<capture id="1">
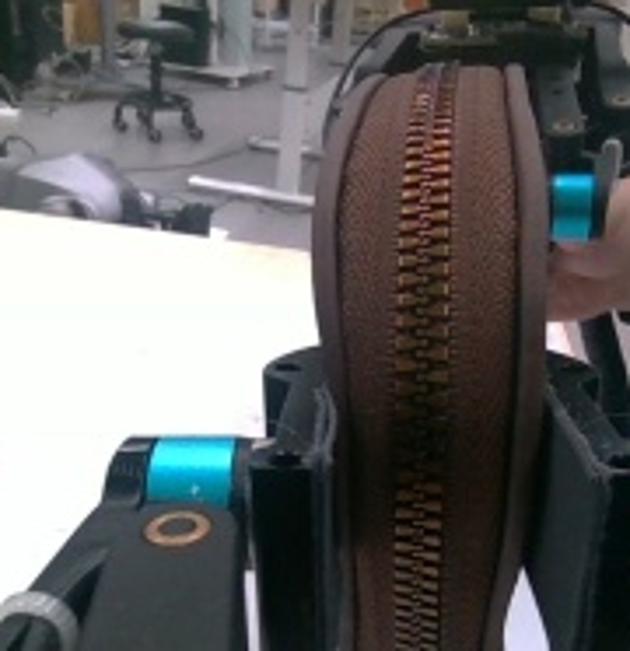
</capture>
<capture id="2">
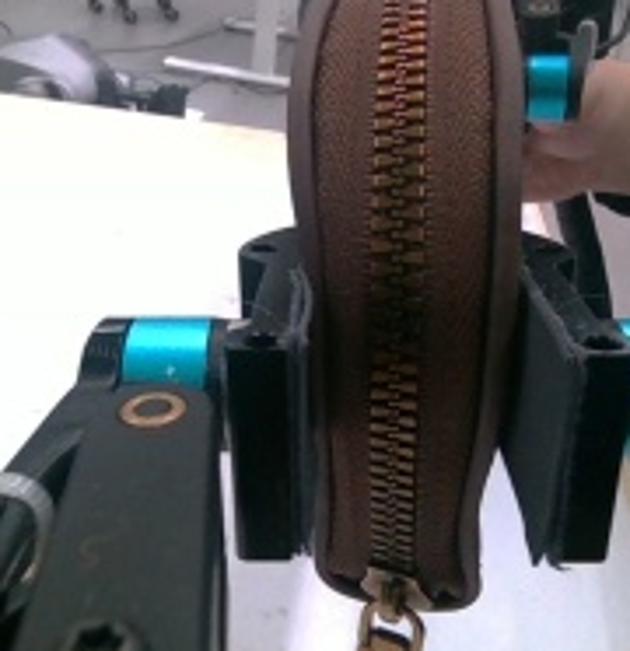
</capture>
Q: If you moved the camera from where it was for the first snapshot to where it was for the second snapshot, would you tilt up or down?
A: Down
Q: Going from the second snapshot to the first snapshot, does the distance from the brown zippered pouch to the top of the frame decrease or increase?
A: Increase
